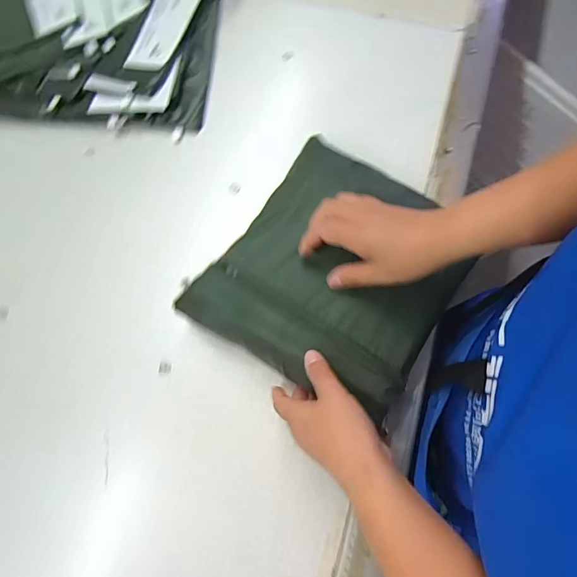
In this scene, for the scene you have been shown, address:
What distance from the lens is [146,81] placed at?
0.54 m

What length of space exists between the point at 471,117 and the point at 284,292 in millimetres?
388

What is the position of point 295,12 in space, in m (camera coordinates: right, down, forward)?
(0.012, -0.439, 0.625)

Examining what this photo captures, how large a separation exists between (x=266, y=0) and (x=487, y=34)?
0.35 m

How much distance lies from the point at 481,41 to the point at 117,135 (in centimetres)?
55.7

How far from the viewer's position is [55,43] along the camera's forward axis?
1.903ft

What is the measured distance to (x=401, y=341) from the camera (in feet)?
1.27

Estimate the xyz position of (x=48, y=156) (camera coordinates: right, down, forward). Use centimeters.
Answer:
(-33.7, -18.5, 55.2)

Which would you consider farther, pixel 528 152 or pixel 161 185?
pixel 528 152

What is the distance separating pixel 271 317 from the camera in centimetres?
39.9

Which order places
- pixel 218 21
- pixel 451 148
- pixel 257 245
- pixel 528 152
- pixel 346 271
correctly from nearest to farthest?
pixel 346 271
pixel 257 245
pixel 451 148
pixel 218 21
pixel 528 152

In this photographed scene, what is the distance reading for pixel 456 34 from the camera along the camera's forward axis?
61.0 centimetres

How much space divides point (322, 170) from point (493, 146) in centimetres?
114.0

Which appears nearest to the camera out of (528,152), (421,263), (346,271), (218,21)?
(421,263)

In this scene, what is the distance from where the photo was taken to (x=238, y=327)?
0.41m

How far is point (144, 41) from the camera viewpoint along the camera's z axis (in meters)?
0.58

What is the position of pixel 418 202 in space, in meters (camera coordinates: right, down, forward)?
(0.148, -0.097, 0.446)

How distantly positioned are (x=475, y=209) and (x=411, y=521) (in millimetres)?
241

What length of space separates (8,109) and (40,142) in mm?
75

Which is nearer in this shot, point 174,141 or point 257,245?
point 257,245

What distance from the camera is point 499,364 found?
24.2 centimetres

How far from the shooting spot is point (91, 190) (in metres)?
0.55
